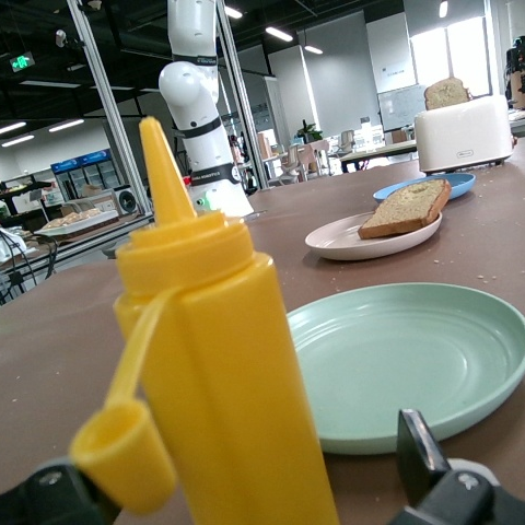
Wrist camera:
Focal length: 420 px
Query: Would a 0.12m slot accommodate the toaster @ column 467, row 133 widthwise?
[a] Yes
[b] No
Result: b
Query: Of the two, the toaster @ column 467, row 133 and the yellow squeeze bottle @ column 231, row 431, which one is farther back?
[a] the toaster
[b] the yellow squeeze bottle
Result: a
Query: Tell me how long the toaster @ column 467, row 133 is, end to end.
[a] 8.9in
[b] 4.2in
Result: a
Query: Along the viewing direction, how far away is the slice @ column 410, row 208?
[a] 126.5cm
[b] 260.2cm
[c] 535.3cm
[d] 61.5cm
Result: d
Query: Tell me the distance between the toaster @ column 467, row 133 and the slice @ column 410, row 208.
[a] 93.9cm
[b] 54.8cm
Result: b
